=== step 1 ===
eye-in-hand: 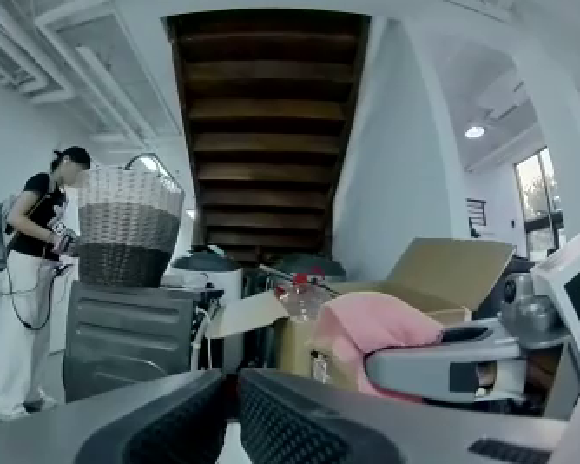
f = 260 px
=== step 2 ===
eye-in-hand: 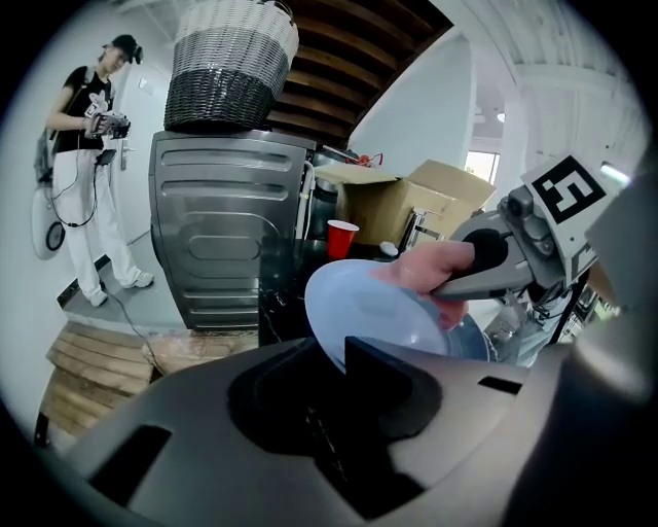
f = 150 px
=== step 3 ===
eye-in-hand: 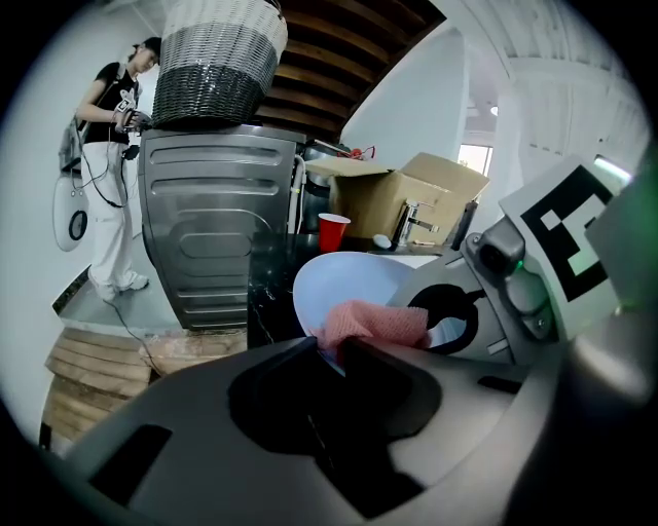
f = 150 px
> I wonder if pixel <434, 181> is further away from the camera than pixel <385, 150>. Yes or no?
No
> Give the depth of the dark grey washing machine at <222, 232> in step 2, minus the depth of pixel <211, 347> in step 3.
-12 centimeters
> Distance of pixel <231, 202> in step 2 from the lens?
42 centimeters
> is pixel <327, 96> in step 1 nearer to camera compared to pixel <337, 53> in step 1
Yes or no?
No
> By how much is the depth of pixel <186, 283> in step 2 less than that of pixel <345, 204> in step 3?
28 centimeters
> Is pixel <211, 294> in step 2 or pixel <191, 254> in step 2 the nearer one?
Pixel <191, 254> in step 2
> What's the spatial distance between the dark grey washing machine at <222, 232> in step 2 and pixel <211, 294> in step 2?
28 centimeters
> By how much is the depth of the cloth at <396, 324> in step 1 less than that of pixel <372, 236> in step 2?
45 centimeters
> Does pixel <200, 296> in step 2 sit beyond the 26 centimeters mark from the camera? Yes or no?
Yes
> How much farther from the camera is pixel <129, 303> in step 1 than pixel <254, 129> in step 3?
43 centimeters
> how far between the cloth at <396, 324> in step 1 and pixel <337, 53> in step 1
192 centimeters
